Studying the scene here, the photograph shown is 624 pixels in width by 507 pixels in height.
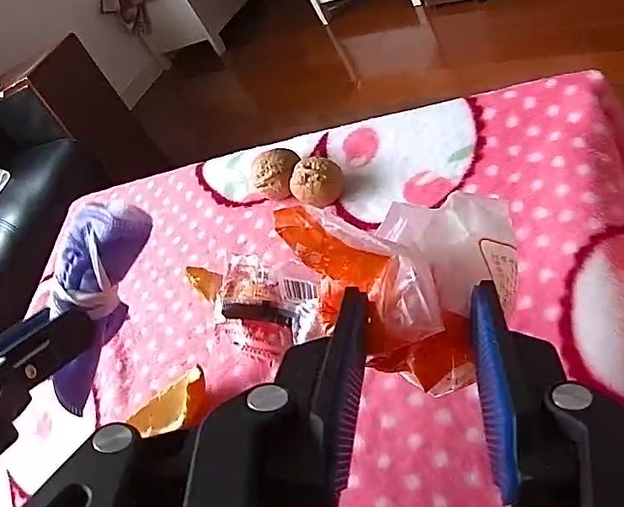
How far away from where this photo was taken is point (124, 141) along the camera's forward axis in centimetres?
128.0

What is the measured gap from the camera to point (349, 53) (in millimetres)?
1522

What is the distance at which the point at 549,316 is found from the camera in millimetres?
227

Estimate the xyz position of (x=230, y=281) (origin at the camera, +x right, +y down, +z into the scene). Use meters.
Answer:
(-0.048, 0.017, 0.303)

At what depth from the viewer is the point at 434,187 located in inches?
12.41

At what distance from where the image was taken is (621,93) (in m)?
0.91

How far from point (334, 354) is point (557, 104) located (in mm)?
267

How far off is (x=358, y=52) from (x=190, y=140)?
62.6cm

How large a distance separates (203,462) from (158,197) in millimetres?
414

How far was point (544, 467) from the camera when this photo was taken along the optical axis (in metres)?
0.07

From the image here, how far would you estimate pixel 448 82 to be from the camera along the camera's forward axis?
1214 millimetres

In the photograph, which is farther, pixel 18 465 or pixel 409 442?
pixel 18 465

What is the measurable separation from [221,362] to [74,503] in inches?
10.11

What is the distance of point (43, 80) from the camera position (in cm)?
107.5

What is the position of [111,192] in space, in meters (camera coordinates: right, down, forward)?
(-0.210, -0.055, 0.510)

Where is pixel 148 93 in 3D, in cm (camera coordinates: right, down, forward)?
(-75.1, -67.6, 216.4)

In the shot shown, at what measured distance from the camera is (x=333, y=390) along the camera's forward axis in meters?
0.09

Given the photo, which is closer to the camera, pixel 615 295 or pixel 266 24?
pixel 615 295

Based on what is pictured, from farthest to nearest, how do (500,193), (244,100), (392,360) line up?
1. (244,100)
2. (500,193)
3. (392,360)

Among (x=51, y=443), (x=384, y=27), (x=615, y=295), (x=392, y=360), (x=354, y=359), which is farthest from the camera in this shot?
(x=384, y=27)

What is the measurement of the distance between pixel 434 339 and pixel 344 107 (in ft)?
4.33

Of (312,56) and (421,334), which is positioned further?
(312,56)

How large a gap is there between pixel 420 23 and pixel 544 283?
1401mm
